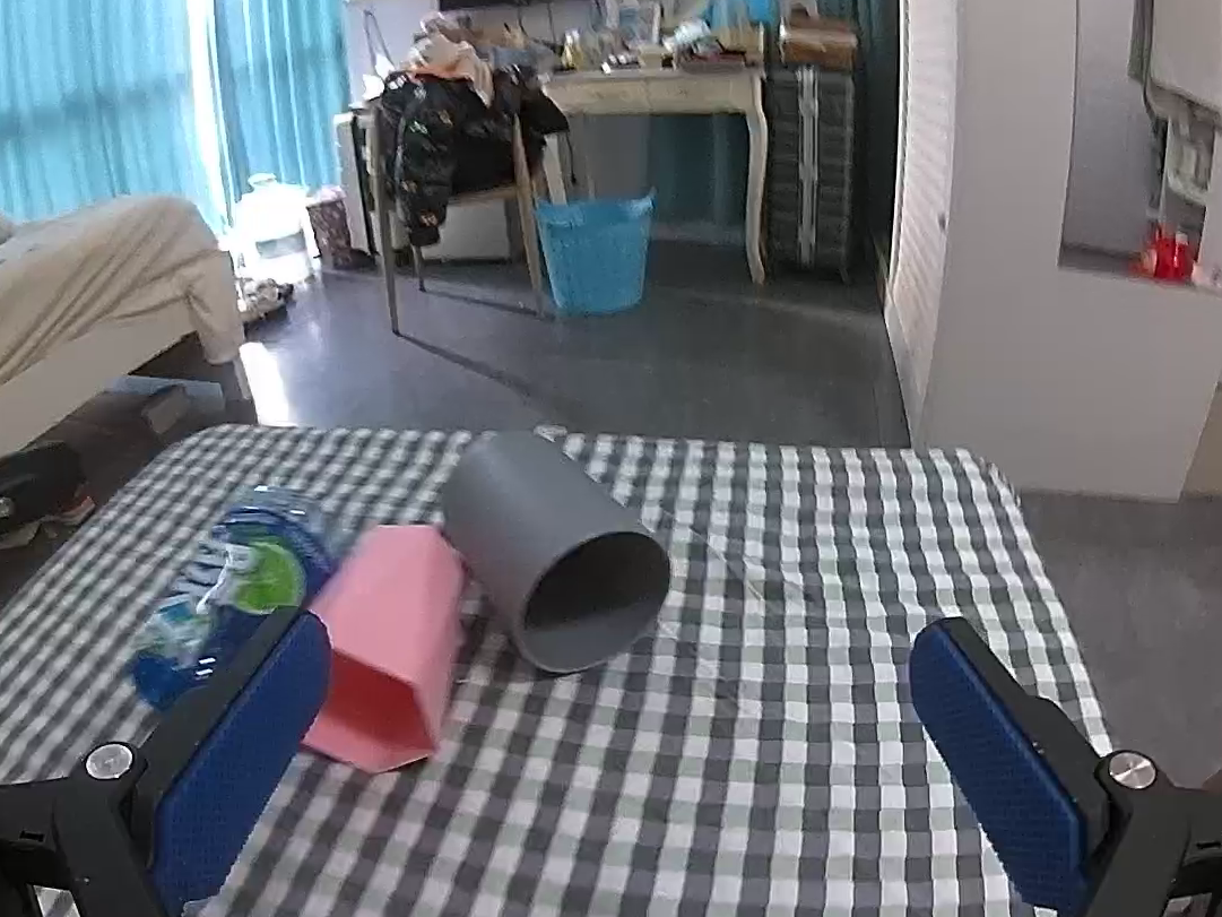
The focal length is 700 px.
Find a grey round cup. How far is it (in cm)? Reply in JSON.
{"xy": [513, 515], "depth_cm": 27.8}
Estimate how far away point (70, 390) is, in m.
1.152
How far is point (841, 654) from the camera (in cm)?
28.1
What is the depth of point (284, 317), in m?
2.287
